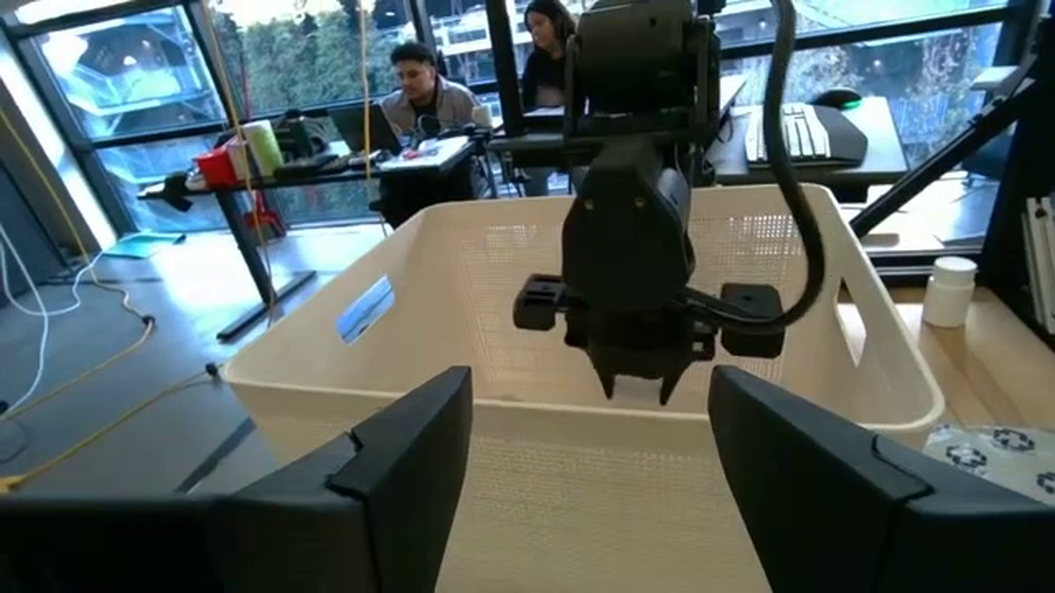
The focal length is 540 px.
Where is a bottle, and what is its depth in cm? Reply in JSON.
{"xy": [950, 285], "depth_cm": 56.9}
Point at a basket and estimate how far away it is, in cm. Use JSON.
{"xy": [599, 508], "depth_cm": 26.3}
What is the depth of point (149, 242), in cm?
408.6
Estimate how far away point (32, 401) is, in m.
2.392
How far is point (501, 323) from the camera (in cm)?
57.6
